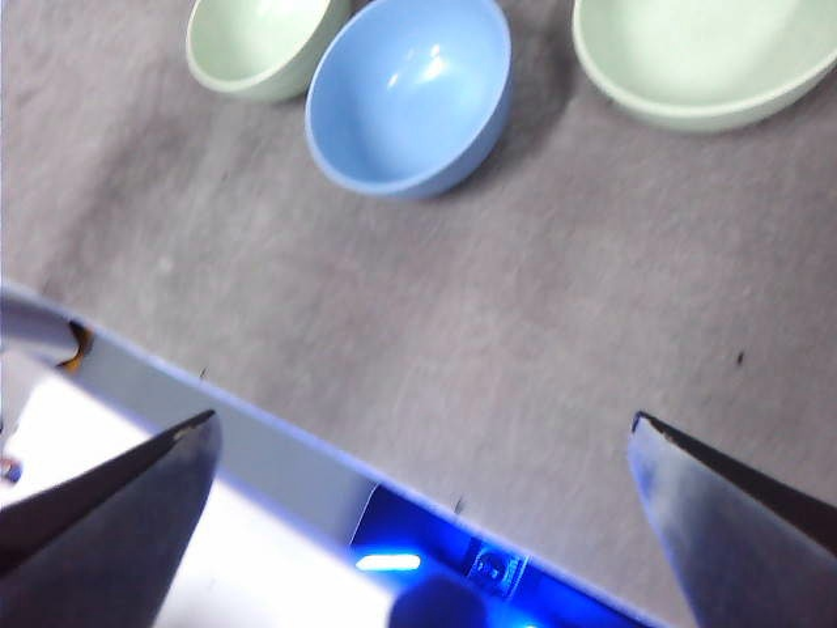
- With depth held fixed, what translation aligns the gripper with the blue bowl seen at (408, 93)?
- left 1.4 cm and up 6.5 cm
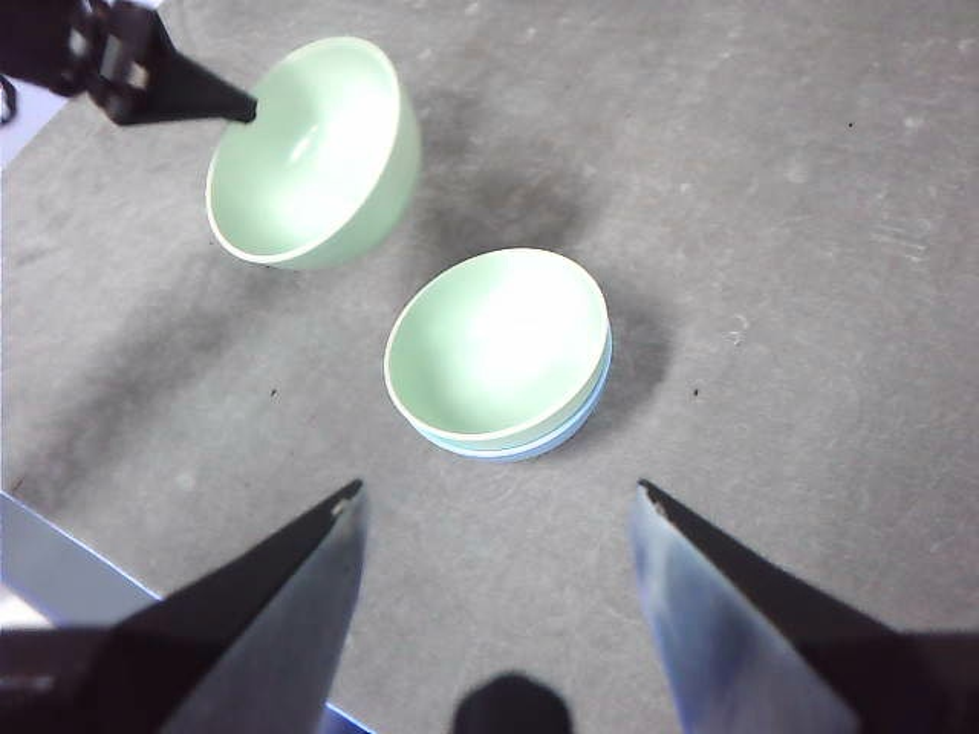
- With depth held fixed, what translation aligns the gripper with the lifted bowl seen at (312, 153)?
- left 12.6 cm and up 3.6 cm
